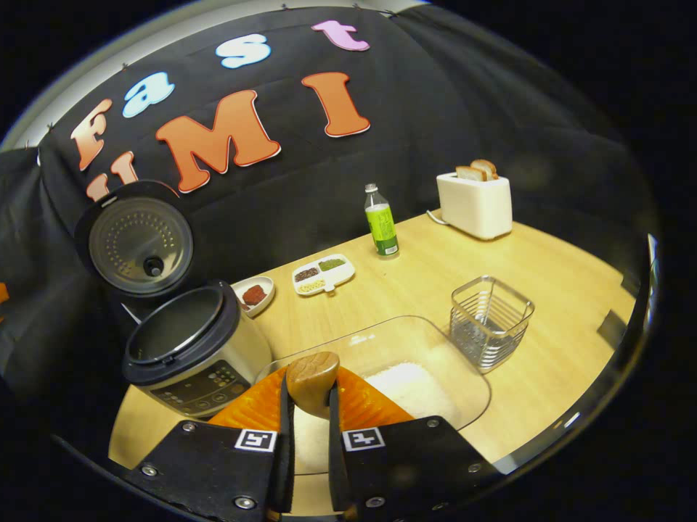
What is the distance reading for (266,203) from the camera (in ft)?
2.339

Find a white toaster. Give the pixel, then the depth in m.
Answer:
(476, 203), 0.502 m

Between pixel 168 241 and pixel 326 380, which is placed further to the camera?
pixel 168 241

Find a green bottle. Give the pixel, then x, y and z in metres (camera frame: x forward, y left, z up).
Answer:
(382, 221), at (0.561, -0.084, 0.109)

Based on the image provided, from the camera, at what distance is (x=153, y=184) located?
0.248 m

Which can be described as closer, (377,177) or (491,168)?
(491,168)

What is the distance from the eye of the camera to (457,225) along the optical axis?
2.073 ft

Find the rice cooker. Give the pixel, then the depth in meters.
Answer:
(189,348), 0.206 meters

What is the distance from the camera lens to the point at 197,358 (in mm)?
194

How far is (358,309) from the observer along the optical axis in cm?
45.7

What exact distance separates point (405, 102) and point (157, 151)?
2.995ft

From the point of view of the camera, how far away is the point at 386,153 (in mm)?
741

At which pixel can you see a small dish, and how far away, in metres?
(255, 293), 0.619 metres

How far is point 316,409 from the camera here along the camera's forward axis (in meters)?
0.102

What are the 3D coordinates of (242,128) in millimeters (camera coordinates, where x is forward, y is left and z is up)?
(570, 313, 486)

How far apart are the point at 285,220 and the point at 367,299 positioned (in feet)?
1.461

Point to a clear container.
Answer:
(458, 362)

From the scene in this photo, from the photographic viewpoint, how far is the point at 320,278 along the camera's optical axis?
1.983ft

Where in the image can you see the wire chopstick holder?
[489, 322]

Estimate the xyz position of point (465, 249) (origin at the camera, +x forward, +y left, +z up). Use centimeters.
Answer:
(54.5, -30.1, 3.6)

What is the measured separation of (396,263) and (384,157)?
449 millimetres

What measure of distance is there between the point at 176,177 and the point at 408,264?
0.782m

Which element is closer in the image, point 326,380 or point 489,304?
point 326,380
